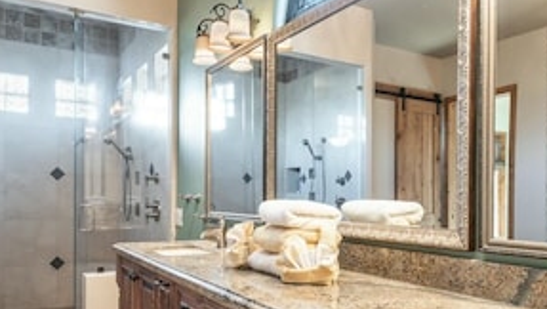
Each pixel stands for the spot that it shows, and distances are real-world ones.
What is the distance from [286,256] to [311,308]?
1.25 ft

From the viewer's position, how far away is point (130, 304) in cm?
248

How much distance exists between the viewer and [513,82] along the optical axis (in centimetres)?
135

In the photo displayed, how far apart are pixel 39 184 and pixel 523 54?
4.41 m

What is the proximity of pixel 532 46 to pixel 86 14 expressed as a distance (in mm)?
3241

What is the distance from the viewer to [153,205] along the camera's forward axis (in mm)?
4028

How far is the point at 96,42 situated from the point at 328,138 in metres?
2.50

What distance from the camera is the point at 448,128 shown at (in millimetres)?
1508

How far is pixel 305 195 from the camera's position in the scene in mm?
2290

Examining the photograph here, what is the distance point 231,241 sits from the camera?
2007 millimetres

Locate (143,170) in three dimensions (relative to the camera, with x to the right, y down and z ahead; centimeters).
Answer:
(-100, 15, 414)

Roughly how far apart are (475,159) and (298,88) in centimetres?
115

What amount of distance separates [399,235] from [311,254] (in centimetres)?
33

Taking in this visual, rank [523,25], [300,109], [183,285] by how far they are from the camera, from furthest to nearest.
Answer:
[300,109], [183,285], [523,25]

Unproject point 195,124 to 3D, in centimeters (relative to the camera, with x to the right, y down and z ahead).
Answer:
(-51, -19, 357)

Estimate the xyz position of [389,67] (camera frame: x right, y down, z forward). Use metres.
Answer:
(0.43, -0.31, 1.80)

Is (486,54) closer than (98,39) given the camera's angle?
Yes

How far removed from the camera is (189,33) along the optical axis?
378cm

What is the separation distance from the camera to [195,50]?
346cm

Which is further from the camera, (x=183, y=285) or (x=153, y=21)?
(x=153, y=21)

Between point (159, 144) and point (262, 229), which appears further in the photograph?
point (159, 144)

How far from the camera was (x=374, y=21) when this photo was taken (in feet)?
6.32

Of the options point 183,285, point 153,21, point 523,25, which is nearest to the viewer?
point 523,25
